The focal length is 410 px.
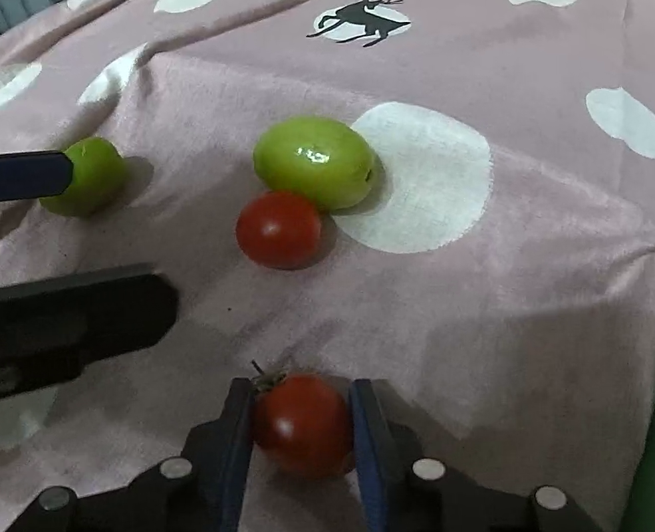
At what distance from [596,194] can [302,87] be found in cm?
13.4

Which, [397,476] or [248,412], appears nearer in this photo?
[397,476]

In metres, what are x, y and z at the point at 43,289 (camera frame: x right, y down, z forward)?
(-0.048, 0.003, 0.057)

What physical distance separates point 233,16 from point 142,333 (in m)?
0.260

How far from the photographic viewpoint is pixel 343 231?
0.164 meters

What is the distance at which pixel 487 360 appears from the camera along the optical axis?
0.416 feet

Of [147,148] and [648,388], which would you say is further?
[147,148]

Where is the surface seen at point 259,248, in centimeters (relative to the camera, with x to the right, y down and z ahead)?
(-2.4, -0.6, 14.3)

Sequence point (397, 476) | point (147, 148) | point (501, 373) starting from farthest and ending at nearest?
point (147, 148) > point (501, 373) > point (397, 476)

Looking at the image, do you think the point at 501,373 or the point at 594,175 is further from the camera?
the point at 594,175

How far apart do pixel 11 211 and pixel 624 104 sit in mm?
375

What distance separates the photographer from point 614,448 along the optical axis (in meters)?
0.083

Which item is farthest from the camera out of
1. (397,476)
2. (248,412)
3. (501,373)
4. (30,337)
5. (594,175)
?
(594,175)

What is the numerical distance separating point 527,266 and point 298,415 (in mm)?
100

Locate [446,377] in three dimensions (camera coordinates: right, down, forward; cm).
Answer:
(3.9, 3.6, 12.6)

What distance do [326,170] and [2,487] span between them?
18.3 cm

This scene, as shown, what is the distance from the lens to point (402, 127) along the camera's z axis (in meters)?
0.158

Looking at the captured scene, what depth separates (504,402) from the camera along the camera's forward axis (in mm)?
114

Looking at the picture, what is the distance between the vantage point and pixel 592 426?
0.091 metres

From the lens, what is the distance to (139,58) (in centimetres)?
19.6

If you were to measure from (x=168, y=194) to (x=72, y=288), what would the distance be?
130mm

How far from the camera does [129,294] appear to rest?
2.76 inches

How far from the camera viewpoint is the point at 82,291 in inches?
2.46
